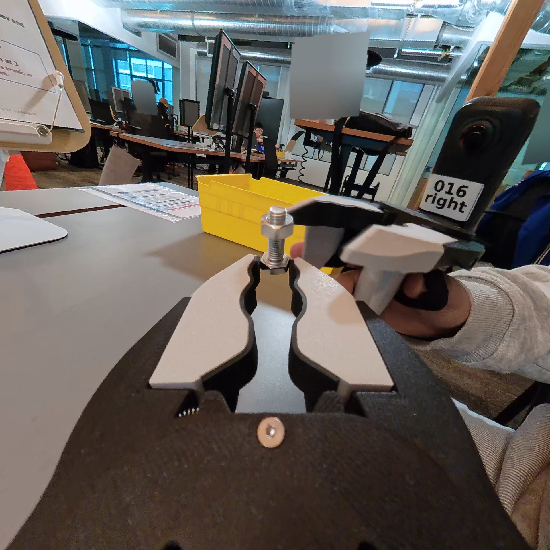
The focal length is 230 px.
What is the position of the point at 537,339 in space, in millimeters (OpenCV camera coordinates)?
(236, 58, 207)

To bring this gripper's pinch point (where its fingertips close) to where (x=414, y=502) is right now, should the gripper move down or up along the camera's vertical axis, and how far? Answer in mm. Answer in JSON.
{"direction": "down", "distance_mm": 49}

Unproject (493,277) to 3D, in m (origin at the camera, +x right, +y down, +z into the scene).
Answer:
(0.214, 0.002, 0.226)

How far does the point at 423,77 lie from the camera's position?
4755 millimetres

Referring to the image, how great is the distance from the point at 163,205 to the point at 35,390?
489mm

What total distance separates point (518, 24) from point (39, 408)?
323.4 centimetres

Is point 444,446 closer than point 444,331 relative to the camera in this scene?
Yes

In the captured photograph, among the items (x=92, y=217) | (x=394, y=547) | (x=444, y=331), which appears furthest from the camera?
(x=92, y=217)

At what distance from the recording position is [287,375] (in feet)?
0.688

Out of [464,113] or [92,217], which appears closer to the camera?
[464,113]

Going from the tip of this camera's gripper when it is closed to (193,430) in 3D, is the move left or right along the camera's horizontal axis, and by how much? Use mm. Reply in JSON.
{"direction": "left", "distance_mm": 16}

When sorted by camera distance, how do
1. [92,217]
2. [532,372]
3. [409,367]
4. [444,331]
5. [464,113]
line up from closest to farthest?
[409,367], [464,113], [444,331], [532,372], [92,217]

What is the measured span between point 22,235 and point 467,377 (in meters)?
1.831

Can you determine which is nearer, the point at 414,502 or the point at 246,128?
the point at 414,502

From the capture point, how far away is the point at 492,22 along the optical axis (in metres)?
2.633

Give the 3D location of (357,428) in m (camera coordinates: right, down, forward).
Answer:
(0.018, 0.034, 0.050)

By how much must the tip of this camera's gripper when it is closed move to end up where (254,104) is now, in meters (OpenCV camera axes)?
(-0.115, -0.971, 1.182)

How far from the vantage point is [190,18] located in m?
4.765

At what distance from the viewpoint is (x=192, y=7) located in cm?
425.1

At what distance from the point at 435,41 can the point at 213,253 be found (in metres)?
5.427

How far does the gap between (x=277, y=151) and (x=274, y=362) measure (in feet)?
15.954

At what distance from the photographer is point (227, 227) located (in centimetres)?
43.2

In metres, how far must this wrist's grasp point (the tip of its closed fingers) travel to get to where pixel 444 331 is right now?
0.170

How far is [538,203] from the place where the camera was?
1.575m

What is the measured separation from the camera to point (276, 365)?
21.6 centimetres

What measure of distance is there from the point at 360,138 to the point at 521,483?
65.82 inches

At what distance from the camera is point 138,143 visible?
86.26 inches
